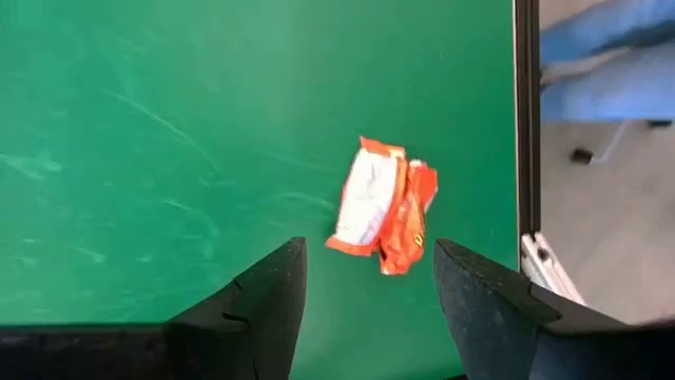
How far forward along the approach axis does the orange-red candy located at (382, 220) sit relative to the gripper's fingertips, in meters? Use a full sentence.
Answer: The forward distance from the fingertips along the gripper's pointing direction to the orange-red candy located at (382, 220) is 0.106 m.
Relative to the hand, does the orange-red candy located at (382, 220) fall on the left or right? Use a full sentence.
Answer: Relative to the end effector, the orange-red candy located at (382, 220) falls on the right.
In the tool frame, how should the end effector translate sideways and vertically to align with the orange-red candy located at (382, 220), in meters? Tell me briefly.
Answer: Go 0.016 m to the right and 0.036 m down.
